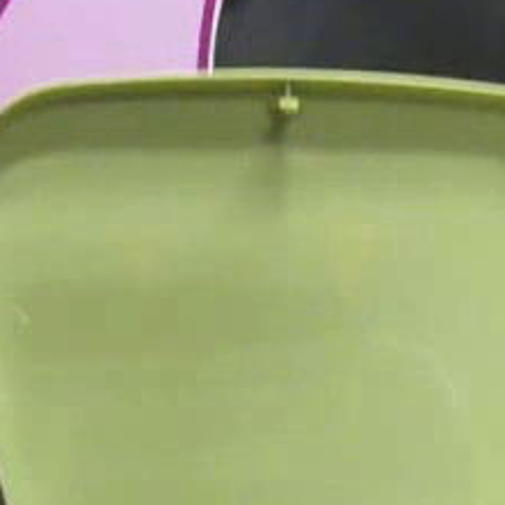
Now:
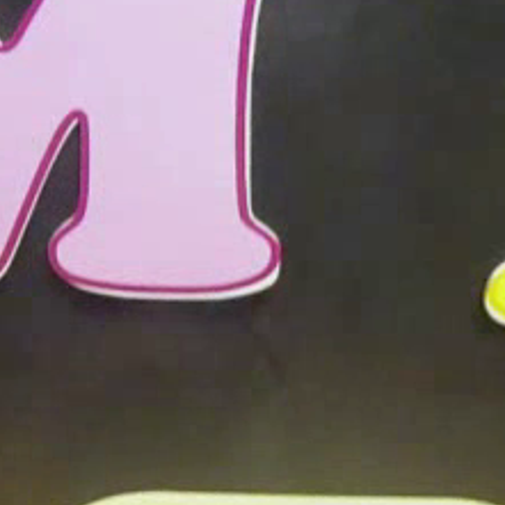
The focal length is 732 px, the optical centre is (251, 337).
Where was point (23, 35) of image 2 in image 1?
out of view
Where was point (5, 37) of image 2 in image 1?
out of view
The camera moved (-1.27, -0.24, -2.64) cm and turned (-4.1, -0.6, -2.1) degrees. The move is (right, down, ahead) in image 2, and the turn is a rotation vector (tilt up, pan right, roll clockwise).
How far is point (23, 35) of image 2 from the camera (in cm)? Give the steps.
Same point in image 1: out of view, so can't triangulate
Depth by eye ≈ 38.5 cm
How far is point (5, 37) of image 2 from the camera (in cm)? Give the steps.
Same point in image 1: out of view, so can't triangulate
Depth by eye ≈ 38.5 cm
